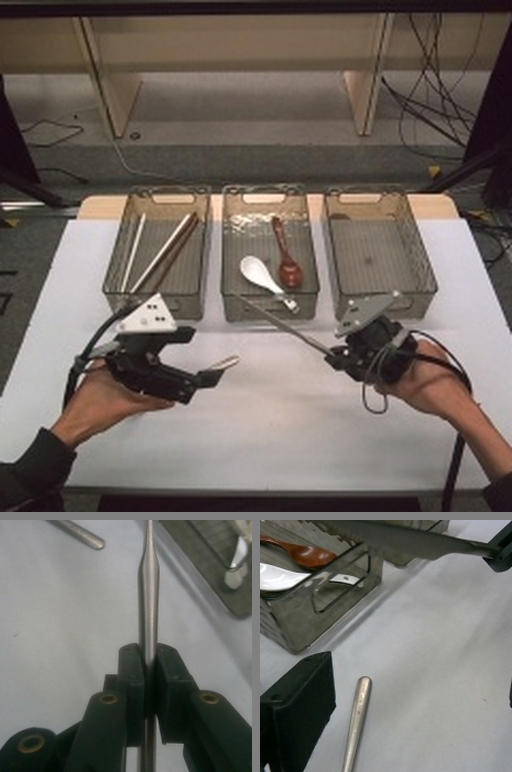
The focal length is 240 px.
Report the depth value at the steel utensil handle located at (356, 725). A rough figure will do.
About 203 millimetres.

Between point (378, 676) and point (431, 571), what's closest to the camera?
Point (378, 676).

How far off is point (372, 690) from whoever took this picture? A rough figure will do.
About 226 millimetres.

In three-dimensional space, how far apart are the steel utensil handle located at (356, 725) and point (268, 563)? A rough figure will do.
About 244 millimetres.

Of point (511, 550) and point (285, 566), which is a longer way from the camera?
Point (285, 566).

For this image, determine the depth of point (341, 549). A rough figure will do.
About 323 millimetres.

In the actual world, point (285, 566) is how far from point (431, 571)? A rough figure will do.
About 194 millimetres.

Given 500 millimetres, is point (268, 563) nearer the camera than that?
Yes.

